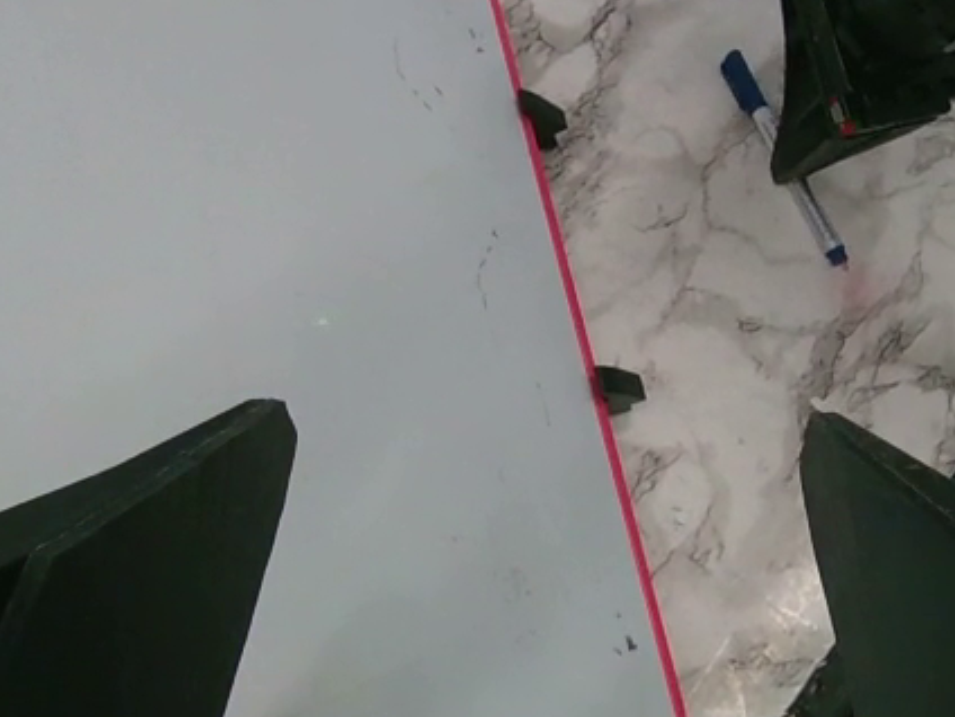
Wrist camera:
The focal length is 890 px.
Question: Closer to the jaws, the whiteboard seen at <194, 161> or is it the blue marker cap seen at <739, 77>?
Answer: whiteboard

